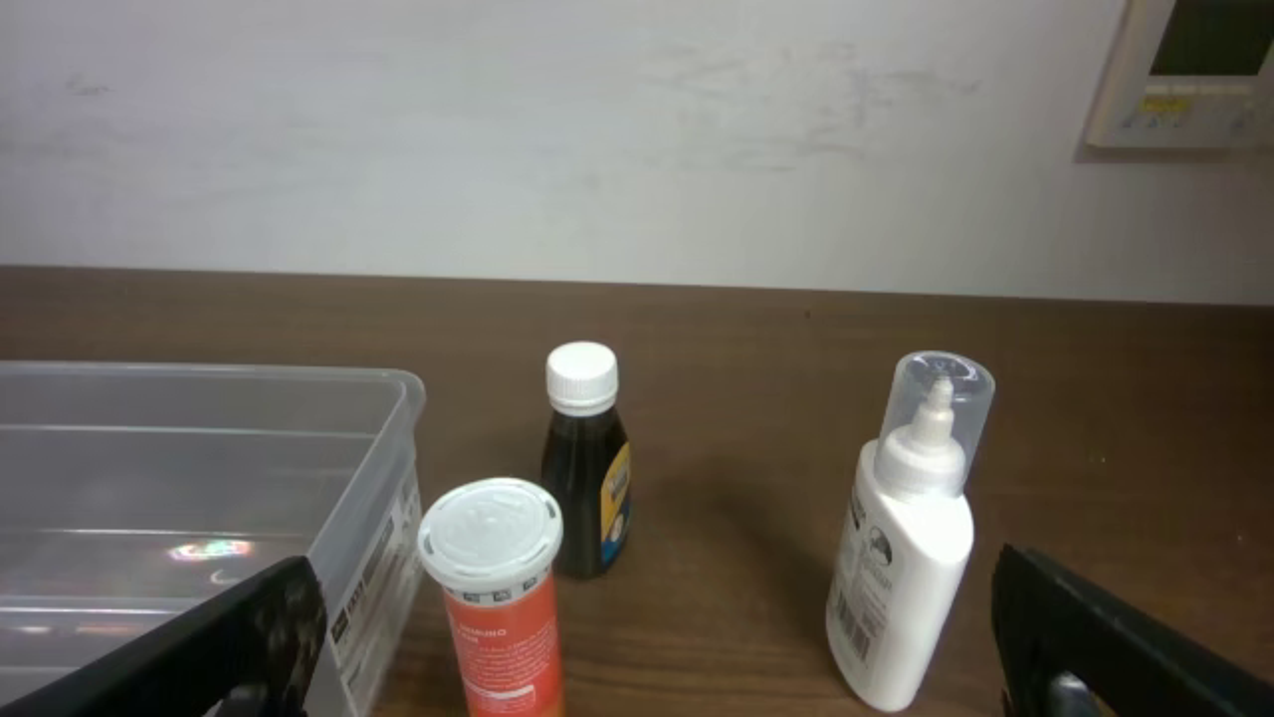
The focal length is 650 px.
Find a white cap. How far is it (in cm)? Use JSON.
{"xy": [582, 379], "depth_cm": 26.1}
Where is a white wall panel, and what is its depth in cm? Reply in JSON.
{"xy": [1191, 76], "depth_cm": 48.9}
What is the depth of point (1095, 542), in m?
0.334
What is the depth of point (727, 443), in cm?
40.7
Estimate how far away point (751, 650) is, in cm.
27.9
